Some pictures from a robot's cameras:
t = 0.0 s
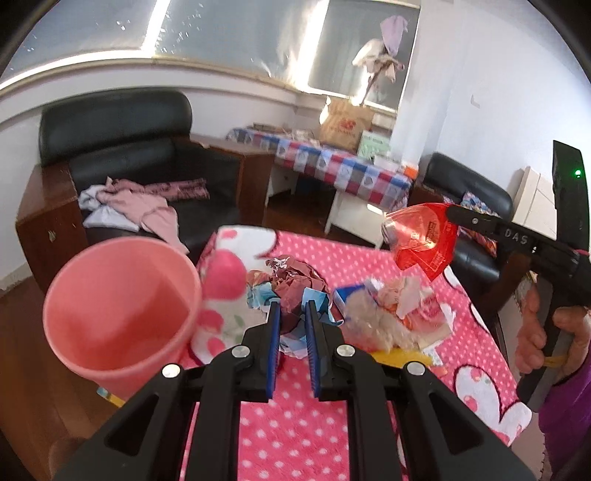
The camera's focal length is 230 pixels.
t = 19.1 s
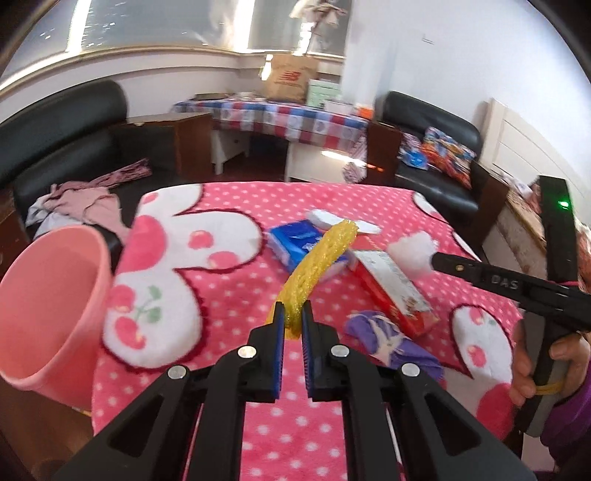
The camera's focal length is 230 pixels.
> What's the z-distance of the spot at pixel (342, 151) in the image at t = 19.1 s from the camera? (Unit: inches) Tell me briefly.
That's 45.1 inches.
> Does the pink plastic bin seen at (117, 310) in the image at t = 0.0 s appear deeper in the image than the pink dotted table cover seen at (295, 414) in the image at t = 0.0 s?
Yes.
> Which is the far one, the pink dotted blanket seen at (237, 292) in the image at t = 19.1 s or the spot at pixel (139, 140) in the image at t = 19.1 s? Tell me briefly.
That's the spot at pixel (139, 140) in the image at t = 19.1 s.
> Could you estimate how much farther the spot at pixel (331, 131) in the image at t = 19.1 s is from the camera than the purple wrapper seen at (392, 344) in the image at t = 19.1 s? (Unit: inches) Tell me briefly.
About 36.3 inches further away.
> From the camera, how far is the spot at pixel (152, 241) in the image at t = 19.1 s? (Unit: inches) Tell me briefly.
Roughly 9.1 inches from the viewpoint.
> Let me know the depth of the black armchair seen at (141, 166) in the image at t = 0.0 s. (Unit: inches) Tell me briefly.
30.4 inches.
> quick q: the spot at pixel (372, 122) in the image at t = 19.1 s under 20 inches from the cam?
No.
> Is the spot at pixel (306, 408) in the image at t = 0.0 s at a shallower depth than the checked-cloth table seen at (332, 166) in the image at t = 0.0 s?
Yes.
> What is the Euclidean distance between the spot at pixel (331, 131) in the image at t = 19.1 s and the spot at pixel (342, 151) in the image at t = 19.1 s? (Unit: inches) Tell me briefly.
I get 5.1 inches.
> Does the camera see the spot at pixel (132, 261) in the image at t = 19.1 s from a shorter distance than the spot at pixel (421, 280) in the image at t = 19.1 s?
Yes.
